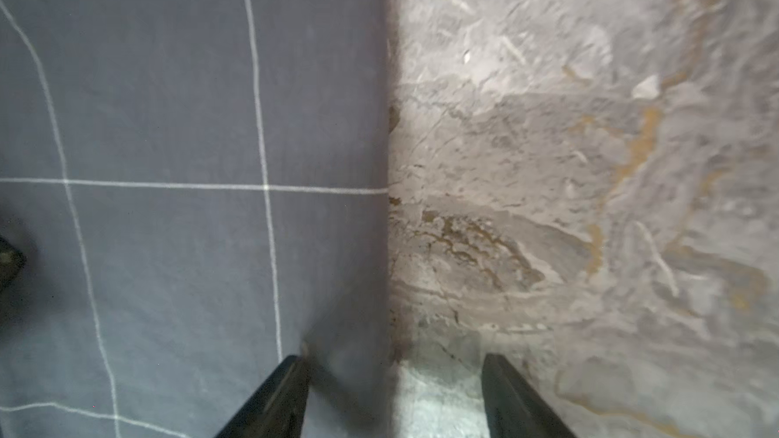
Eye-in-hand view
The dark grey cloth located at (x=136, y=311) - right of the hand or not? Return a boolean.
false

